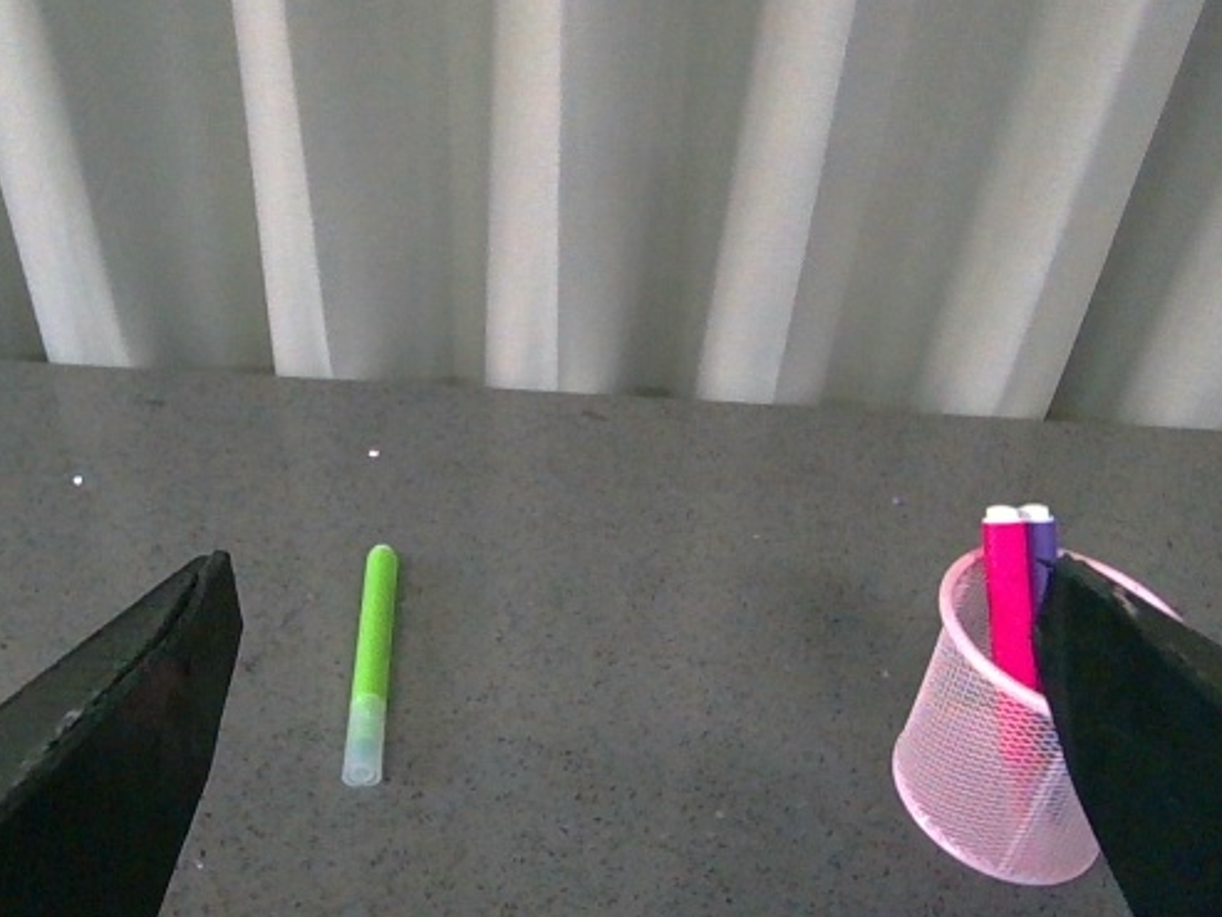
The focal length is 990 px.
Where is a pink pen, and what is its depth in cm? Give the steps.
Position in the image: (1010, 571)
Opposite edges: (1003, 506), (1014, 676)
Span in pixels = √((1014 - 1003)² + (676 - 506)²) = 170 px
Actual span ≈ 5.9 cm
Depth = focal length · actual span / span in pixels = 990 · 5.9 / 170 = 34.4 cm
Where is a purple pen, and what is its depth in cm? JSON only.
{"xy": [1042, 524], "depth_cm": 33.8}
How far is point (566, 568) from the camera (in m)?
0.519
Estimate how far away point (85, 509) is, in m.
0.544
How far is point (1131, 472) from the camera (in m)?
0.621
